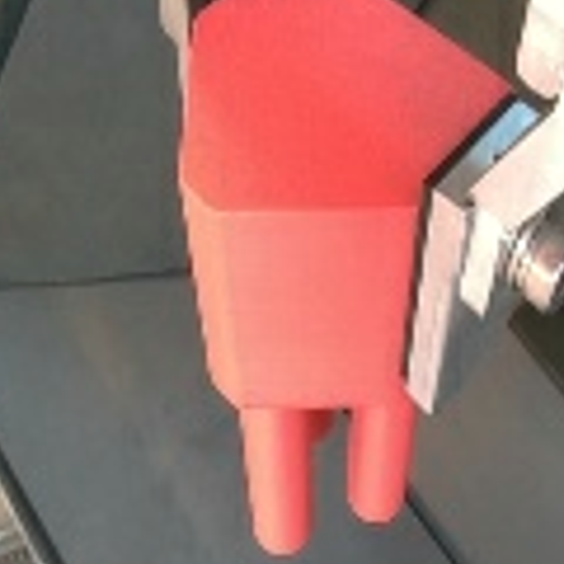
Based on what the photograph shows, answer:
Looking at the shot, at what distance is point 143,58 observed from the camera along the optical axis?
49.3 cm

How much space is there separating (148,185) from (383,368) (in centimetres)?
41.7

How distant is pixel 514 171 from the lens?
0.101 meters

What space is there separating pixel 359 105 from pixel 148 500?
0.403 metres

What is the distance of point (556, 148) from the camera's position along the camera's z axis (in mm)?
97

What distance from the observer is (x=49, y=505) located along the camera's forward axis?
0.483 meters

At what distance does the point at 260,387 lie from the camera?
0.133 m

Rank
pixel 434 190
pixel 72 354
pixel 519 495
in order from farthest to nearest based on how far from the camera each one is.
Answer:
pixel 72 354
pixel 519 495
pixel 434 190

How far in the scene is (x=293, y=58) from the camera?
0.128 meters

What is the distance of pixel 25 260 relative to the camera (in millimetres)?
540

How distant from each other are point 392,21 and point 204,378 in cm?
40.9

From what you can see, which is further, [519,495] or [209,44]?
[519,495]

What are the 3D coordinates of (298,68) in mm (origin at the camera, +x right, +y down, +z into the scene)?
(3, -27, 126)

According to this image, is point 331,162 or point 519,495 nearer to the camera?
point 331,162

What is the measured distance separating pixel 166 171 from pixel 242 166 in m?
0.417

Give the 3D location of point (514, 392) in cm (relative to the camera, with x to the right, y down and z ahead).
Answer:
(15.1, 5.4, 47.0)

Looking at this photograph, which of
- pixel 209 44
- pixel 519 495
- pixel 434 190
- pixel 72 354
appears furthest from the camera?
pixel 72 354

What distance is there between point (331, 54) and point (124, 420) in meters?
0.412

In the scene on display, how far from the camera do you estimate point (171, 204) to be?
1.745ft

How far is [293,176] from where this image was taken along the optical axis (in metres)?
0.113

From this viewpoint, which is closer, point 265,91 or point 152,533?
point 265,91

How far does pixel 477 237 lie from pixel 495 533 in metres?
0.409

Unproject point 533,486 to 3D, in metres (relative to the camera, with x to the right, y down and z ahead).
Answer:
(0.163, 0.099, 0.464)
